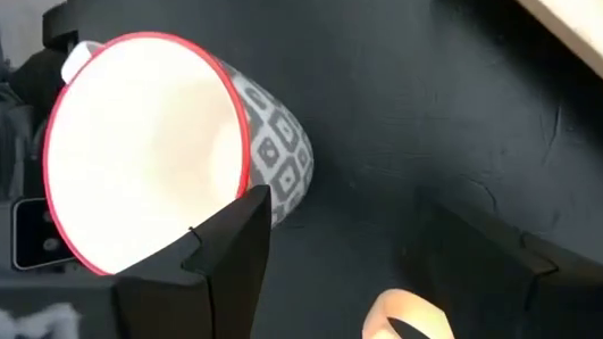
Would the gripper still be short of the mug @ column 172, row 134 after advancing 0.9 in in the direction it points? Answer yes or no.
Yes

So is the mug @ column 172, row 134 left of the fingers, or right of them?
left

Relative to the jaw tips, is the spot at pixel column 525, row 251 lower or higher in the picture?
In the picture, the spot at pixel column 525, row 251 appears lower than the jaw tips.

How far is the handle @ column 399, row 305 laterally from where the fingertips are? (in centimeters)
3.2 cm to the right, roughly.

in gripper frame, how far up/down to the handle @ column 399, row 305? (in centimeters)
Move the gripper 7.5 cm down.

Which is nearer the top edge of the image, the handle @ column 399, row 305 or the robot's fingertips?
The robot's fingertips are closer to the top edge than the handle @ column 399, row 305.

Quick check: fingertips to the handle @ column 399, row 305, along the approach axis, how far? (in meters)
About 0.033 m, forward only.

